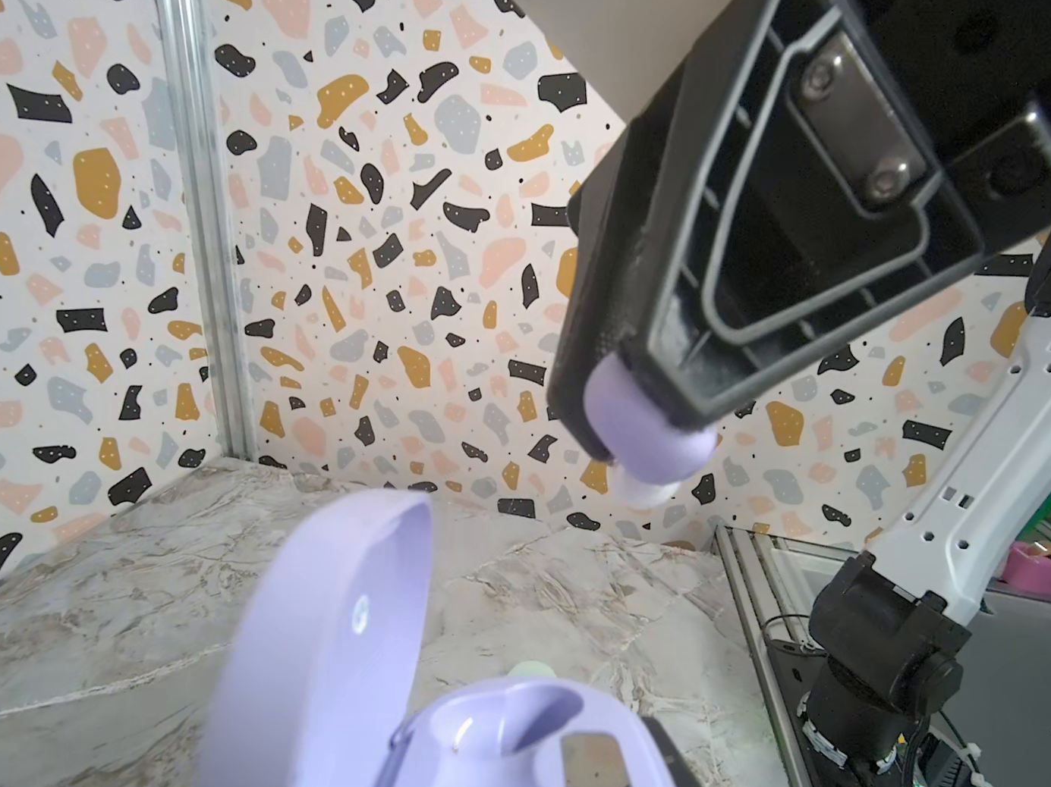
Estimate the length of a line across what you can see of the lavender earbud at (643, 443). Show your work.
Actual size ≈ 1.9 cm
Opposite edges: (583, 400), (690, 477)
Apparent size = √((690 − 583)² + (477 − 400)²) = 132 px
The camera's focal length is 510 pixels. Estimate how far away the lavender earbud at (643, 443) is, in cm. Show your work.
Depth = focal length × actual size / apparent size = 510 × 1.9 / 132 = 7.3 cm
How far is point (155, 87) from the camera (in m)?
0.585
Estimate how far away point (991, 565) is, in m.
0.335
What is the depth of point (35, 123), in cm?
47.6
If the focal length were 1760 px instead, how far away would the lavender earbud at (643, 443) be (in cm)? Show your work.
Depth = focal length × actual size / apparent size = 1760 × 1.9 / 132 = 25.3 cm
